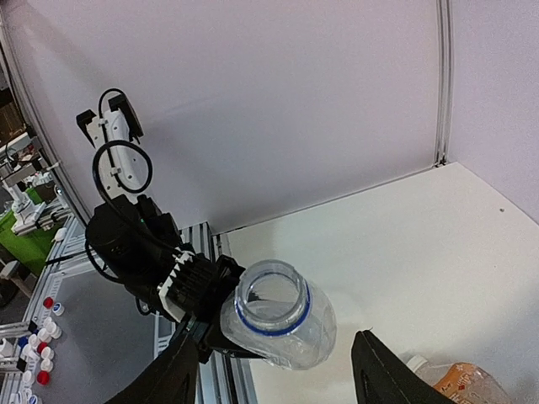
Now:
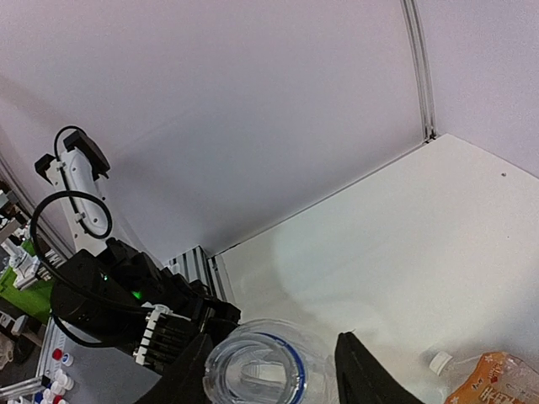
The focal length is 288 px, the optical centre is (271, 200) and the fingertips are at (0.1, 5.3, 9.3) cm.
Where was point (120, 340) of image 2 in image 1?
[138, 280]
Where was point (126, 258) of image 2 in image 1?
[154, 215]
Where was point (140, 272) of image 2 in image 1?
[166, 227]
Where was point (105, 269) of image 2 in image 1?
[141, 215]
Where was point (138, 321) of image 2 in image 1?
[159, 268]
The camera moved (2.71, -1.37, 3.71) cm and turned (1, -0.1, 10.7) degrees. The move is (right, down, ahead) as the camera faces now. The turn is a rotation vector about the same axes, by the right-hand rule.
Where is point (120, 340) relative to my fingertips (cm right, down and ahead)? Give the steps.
In image 1: (138, 280)
Lens distortion: too large to triangulate
Depth by eye ~ 20.2 cm
Right of the camera ~ -12.9 cm
Down from the camera ~ 11.9 cm
Offset = (right, down, depth) - fingertips = (-12.9, 11.9, 20.2) - (0.1, 5.3, 9.3) = (-13.0, 6.6, 10.9) cm
If I closed now, would that point be between the fingertips? no
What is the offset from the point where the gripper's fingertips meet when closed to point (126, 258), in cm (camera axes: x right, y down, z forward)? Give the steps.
In image 1: (154, 215)
Lens distortion: too large to triangulate
Depth by eye ~ 28.4 cm
Right of the camera ~ -15.8 cm
Down from the camera ~ 6.4 cm
Offset = (right, down, depth) - fingertips = (-15.8, 6.4, 28.4) - (0.1, 5.3, 9.3) = (-15.9, 1.1, 19.1) cm
If I closed now, would that point be between the fingertips? no
